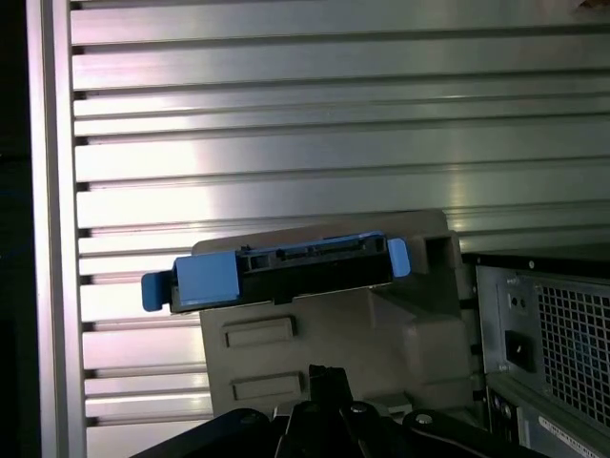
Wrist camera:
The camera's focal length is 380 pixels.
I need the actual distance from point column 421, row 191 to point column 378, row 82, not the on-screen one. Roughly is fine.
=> 10 cm
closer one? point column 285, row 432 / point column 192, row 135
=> Point column 285, row 432
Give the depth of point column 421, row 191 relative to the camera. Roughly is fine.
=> 33 cm
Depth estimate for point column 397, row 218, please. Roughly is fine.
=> 32 cm
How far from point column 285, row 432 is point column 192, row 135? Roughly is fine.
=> 27 cm
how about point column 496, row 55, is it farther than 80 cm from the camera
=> No
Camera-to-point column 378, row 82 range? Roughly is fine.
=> 33 cm
